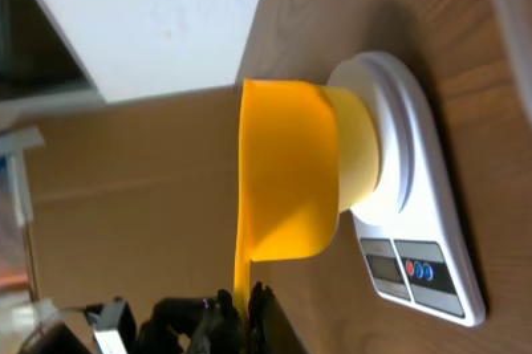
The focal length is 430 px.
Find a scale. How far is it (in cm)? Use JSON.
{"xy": [403, 216], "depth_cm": 33.8}
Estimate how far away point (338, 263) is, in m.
0.57
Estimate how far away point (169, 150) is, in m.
1.15
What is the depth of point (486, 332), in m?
0.30
